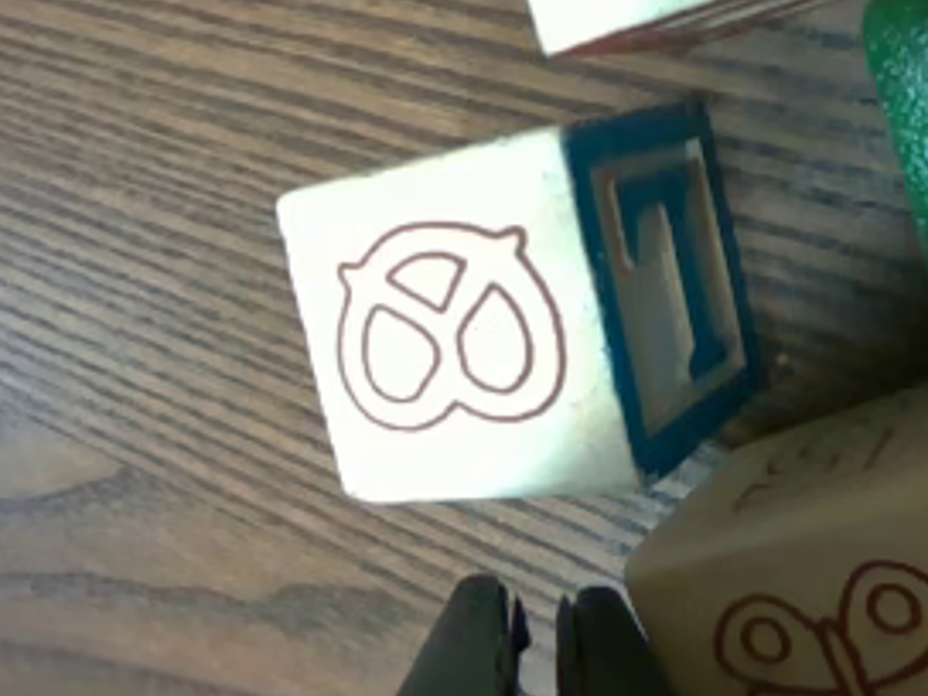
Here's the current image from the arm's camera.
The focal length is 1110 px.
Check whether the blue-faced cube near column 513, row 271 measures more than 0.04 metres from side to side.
Nope
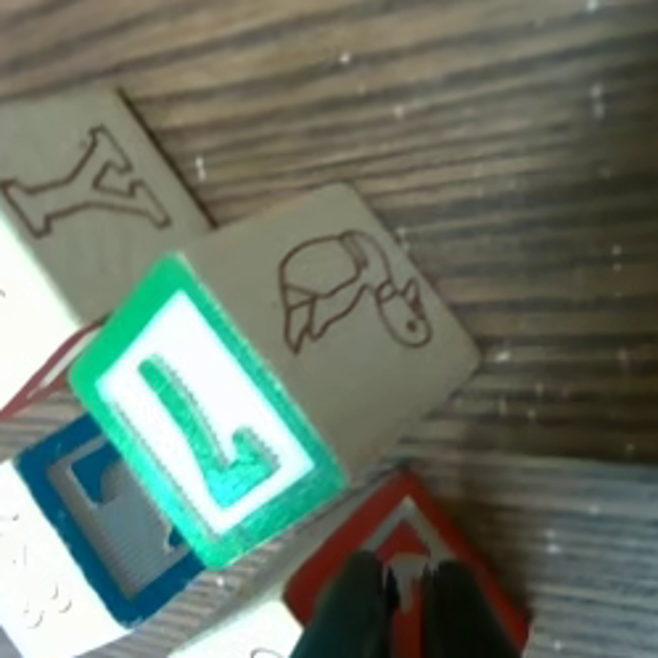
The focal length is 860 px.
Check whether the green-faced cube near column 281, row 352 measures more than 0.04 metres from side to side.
Nope
